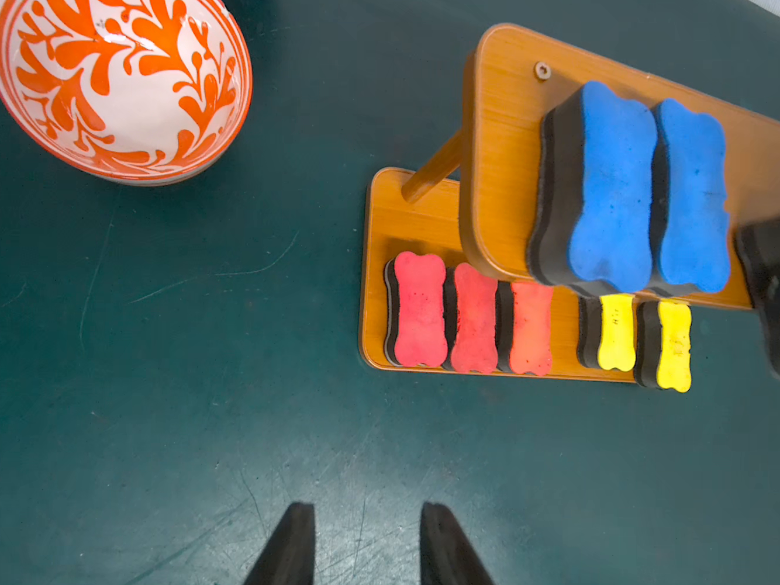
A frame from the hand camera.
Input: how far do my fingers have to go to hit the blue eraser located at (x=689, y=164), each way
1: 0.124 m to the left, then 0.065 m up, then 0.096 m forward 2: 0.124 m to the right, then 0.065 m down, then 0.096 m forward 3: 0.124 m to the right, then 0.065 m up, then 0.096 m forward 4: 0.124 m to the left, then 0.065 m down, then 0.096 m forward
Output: 3: 0.124 m to the right, then 0.065 m up, then 0.096 m forward
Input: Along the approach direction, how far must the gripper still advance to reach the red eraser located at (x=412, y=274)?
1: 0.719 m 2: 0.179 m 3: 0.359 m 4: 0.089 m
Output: 2: 0.179 m
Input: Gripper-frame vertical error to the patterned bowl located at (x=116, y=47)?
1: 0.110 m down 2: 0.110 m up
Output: 2: 0.110 m up
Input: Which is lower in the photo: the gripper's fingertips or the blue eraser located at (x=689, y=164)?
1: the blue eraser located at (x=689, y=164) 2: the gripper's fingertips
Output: 2: the gripper's fingertips
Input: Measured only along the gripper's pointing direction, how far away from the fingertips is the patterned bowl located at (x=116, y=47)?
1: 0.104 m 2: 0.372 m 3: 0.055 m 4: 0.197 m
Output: 4: 0.197 m
